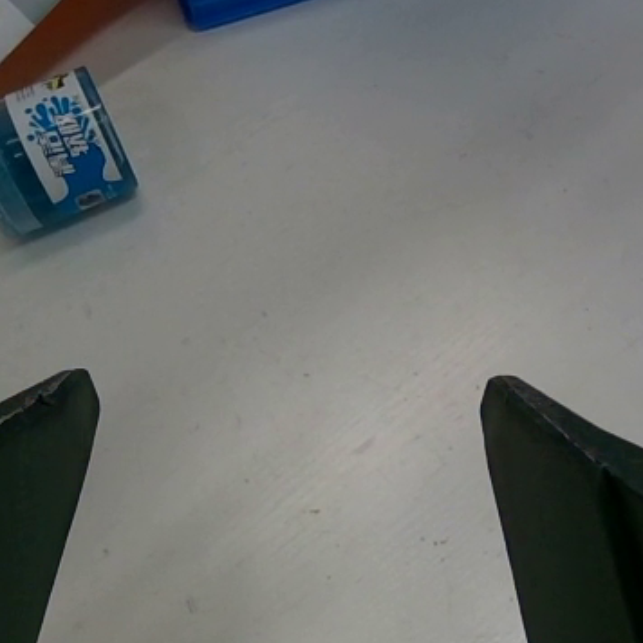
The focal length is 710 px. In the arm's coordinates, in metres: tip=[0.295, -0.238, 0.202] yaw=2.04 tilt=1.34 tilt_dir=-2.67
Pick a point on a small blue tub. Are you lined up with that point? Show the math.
Small blue tub: at (49, 154)
Where the gripper would land, going straight down: (300, 528)
Error right in the picture ≈ -0.118 m
Error up in the picture ≈ 0.157 m
Picture right, in the arm's axes = (cos(yaw), sin(yaw)) = (cos(2.04), sin(2.04)) = (-0.452, 0.892)
Picture up, in the arm's axes = (-sin(yaw), cos(yaw)) = (-0.892, -0.452)
Move = error right × picture right + error up × picture up = -0.118 × (-0.452, 0.892) + 0.157 × (-0.892, -0.452) = (-0.087, -0.176) m
Goal = tip + move = (0.295, -0.238) + (-0.087, -0.176) = (0.208, -0.414) m
Length of the move = √((-0.087)² + (-0.176)²) = 0.196 m
Lined up (within 0.02 m)? 0.196 ≥ 0.02, so no
